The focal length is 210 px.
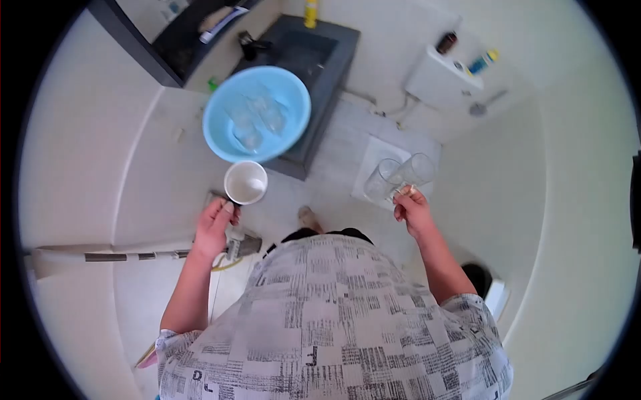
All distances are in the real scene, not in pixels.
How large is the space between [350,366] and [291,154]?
2.640ft

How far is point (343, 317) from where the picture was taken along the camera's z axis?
0.227m

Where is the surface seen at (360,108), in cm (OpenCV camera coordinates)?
(21.1, -77.8, 158.1)

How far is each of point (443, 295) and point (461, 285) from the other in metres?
0.058

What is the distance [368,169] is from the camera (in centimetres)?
165.9

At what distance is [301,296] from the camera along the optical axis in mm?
252

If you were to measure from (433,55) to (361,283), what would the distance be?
1035 millimetres

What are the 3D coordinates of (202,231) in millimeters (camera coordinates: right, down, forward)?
(-242, 55, 316)

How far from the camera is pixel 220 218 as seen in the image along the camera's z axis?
1.099ft

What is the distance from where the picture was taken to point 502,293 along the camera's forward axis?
607 millimetres

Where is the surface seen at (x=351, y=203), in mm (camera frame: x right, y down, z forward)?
(132, 16, 1609)

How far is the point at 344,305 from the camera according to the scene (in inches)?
9.69

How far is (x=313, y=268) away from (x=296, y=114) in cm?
52.2

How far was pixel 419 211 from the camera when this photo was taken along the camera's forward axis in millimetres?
457

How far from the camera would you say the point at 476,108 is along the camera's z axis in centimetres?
100.2

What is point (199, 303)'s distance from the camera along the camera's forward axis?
317 millimetres
